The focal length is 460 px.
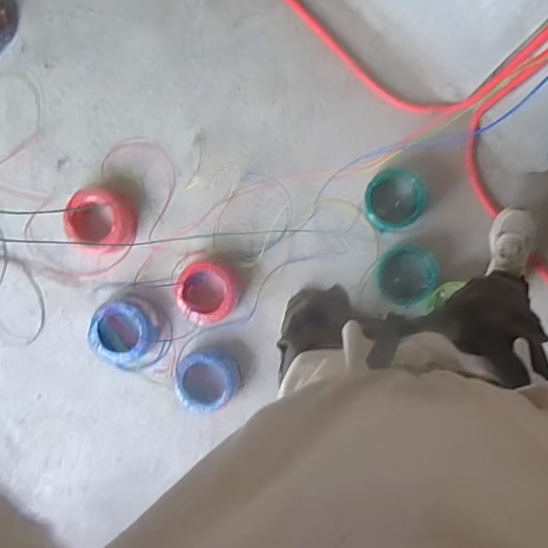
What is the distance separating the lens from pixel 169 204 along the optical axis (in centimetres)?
152.1

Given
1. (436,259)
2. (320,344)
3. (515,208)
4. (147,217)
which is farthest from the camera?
(147,217)

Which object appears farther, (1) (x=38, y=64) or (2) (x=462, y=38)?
(1) (x=38, y=64)

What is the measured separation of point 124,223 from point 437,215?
0.98 metres

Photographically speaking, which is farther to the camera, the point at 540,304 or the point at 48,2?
the point at 48,2

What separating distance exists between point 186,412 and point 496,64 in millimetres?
1289

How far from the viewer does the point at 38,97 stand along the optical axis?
1.56 meters

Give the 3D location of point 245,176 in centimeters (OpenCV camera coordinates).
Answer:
(-8.8, -30.4, 146.2)

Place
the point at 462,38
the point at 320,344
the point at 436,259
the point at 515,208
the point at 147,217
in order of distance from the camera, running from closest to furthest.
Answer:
the point at 320,344, the point at 462,38, the point at 515,208, the point at 436,259, the point at 147,217

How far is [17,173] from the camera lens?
155.8 centimetres

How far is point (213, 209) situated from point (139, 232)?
0.26 m

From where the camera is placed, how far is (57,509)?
1.64 m

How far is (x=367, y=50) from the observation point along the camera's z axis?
144.0 cm

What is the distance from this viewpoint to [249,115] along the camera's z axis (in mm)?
1455

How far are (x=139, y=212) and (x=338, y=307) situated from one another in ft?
3.16

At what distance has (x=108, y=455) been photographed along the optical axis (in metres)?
1.65

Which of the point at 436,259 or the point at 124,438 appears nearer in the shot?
the point at 436,259

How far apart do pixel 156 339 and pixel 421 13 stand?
1.20m

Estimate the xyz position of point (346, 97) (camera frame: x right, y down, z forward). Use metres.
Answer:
(0.220, -0.534, 1.409)

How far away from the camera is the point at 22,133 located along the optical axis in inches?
61.60

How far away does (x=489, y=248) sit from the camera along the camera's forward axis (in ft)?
4.34

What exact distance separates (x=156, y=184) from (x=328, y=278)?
2.073 ft

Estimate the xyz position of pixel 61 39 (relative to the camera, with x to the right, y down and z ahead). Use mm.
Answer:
(-685, -758, 1543)
